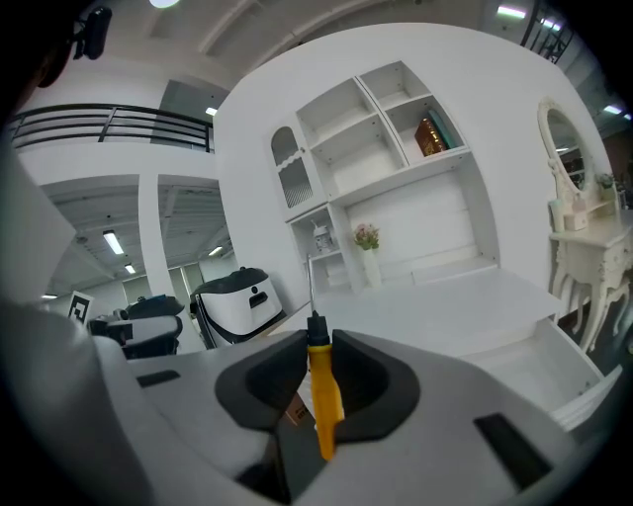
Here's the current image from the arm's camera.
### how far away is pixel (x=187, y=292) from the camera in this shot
4.34m.

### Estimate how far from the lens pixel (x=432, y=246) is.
0.71m.

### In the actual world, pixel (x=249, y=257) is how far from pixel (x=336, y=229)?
1.17m.

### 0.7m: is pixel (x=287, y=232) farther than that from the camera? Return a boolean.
True

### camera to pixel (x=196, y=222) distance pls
2.93m.

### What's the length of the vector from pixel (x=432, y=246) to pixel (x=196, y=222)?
4.25m.

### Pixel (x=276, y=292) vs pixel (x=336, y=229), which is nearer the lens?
Pixel (x=336, y=229).

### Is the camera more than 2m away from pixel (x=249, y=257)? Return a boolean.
False

